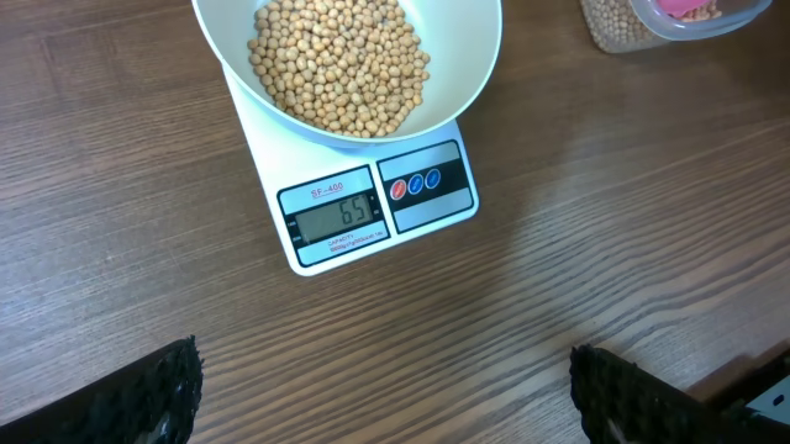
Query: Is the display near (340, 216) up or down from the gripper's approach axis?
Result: down
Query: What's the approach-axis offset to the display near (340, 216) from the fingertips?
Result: 184 millimeters
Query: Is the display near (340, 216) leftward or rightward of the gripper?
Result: left
